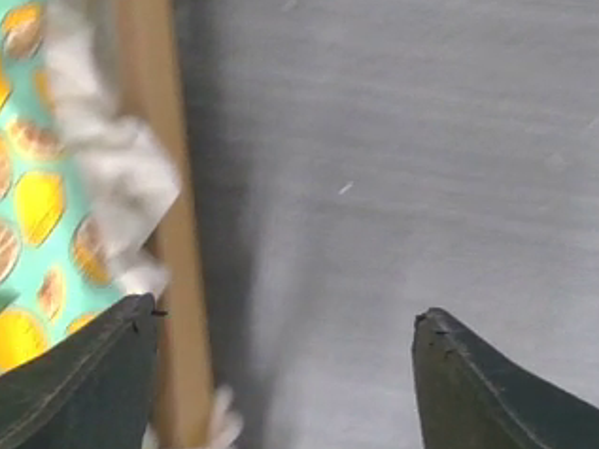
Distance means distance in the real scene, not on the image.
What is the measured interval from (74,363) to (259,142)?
0.250 m

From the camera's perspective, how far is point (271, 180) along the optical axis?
0.346 metres

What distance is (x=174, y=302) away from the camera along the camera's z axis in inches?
9.64

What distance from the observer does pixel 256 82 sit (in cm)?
34.9

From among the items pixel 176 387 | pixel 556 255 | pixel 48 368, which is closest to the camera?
pixel 48 368

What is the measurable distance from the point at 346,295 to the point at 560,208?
0.342ft

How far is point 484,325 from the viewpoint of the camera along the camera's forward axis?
1.100 feet

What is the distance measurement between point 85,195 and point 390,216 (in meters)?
0.165

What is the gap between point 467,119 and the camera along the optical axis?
1.112ft

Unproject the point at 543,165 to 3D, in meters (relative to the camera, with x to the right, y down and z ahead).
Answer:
(0.110, -0.027, 0.335)

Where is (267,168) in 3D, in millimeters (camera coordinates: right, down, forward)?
(-15, -26, 347)

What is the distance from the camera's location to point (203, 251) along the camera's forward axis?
347 mm

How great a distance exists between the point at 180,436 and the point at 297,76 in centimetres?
17.7

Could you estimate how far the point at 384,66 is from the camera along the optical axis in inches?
13.51

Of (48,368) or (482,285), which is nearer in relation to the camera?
(48,368)

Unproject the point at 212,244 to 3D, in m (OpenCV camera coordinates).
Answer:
(-0.041, 0.009, 0.348)

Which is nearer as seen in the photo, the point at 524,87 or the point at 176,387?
the point at 176,387

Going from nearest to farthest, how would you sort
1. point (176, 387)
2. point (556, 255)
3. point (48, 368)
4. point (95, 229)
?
point (48, 368) → point (95, 229) → point (176, 387) → point (556, 255)

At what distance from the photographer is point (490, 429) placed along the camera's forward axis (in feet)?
0.296

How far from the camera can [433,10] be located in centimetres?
34.2

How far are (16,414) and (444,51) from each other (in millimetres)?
292

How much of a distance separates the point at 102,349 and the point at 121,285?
100 millimetres

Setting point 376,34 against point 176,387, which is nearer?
point 176,387
